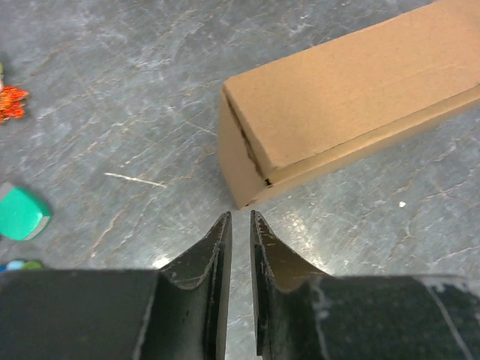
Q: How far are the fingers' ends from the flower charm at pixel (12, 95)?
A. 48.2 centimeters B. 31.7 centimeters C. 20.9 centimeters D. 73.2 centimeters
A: B.
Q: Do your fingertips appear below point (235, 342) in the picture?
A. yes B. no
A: B.
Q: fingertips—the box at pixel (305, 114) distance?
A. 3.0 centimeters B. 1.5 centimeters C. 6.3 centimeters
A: C.
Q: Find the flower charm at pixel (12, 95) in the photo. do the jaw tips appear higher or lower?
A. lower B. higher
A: A.
